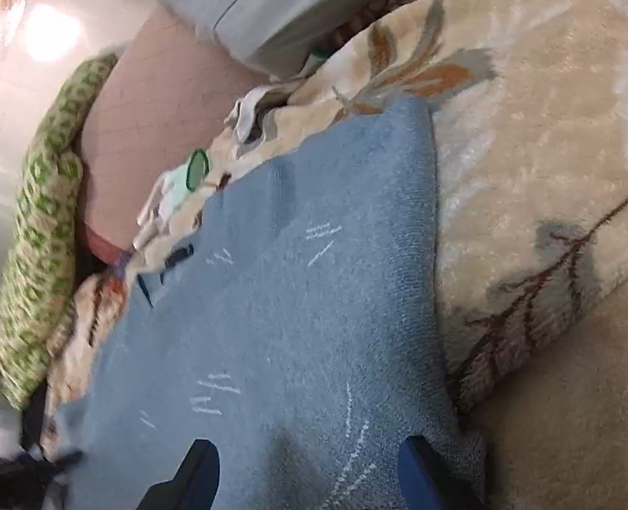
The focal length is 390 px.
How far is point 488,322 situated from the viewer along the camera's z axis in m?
0.112

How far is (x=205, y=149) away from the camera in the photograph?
476mm

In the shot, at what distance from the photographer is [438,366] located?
115 millimetres

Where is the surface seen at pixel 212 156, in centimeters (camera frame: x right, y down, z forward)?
(-11.5, -11.8, 43.7)

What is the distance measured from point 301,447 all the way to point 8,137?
1058 mm

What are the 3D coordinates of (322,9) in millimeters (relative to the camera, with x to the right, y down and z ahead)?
(7, -178, 240)

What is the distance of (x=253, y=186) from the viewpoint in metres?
0.290

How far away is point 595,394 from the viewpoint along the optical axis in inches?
3.12

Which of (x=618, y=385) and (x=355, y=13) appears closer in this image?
(x=618, y=385)

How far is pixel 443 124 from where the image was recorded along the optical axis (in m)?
0.174

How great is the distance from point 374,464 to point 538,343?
0.206 feet

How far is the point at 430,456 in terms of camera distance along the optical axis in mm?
90

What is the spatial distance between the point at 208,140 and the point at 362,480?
450 mm

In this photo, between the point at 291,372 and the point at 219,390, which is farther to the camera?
the point at 219,390

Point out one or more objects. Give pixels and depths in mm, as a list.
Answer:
- leaf-patterned blanket (585,200): 106 mm

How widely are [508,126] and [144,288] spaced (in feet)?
1.276

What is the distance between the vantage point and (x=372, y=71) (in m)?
0.246

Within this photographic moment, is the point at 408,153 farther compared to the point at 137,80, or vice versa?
the point at 137,80
